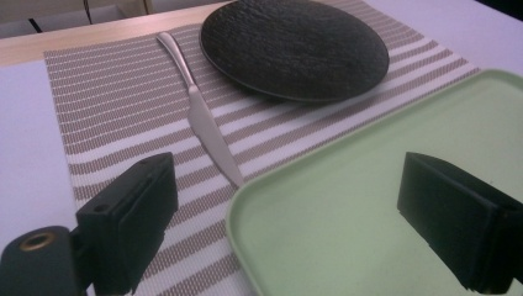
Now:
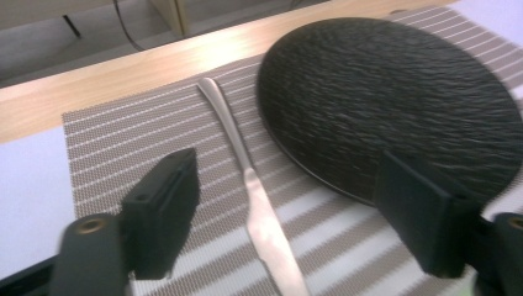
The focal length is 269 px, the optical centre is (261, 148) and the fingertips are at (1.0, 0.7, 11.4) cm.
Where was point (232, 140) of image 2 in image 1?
[180, 69]
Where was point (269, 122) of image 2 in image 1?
[208, 54]
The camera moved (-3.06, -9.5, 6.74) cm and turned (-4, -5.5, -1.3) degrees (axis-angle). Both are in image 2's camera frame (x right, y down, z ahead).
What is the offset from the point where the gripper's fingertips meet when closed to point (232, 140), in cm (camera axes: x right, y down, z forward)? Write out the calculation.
Match in image 1: (180, 69)
Lens distortion: small
With the camera's turn undone = (180, 69) rotated by (4, 5.5, 1.3) degrees = (208, 49)
Parallax in y = 49 - 140 = -91 px
Pixels from centre = 49 - 148 = -99 px
Depth = (focal length * move down - pixels from centre * move ahead) / parallax = (269 * (-9.5) - (-99) * 6.74) / (-91) = (-2555.5 - (-667.26)) / (-91) = -1888.24 / (-91) = 20.7 cm
Right of the camera = (x - centre x) * depth / focal length = (232 - 261) * 20.7 / 269 = -2.2 cm
Down from the camera = (y - centre y) * depth / focal length = (140 - 148) * 20.7 / 269 = -0.6 cm
From the fingertips = (right, down, depth) - fingertips = (-2.2, -0.6, 20.7) - (1.0, 0.7, 11.4) = (-3.2, -1.3, 9.3) cm
Is that point where the fingertips would close? no
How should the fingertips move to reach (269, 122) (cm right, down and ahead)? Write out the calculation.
Match in image 1: (208, 54)
Lens distortion: small
With the camera's turn undone = (208, 54) rotated by (4, 5.5, 1.3) degrees = (236, 33)
Parallax in y = 33 - 122 = -89 px
Pixels from centre = 33 - 148 = -115 px
Depth = (focal length * move down - pixels from centre * move ahead) / parallax = (269 * (-9.5) - (-115) * 6.74) / (-89) = (-2555.5 - (-775.1)) / (-89) = -1780.4 / (-89) = 20.0 cm
Right of the camera = (x - centre x) * depth / focal length = (269 - 261) * 20.0 / 269 = 0.6 cm
Down from the camera = (y - centre y) * depth / focal length = (122 - 148) * 20.0 / 269 = -1.9 cm
From the fingertips = (right, down, depth) - fingertips = (0.6, -1.9, 20.0) - (1.0, 0.7, 11.4) = (-0.4, -2.6, 8.6) cm
Is that point where the fingertips would close? no
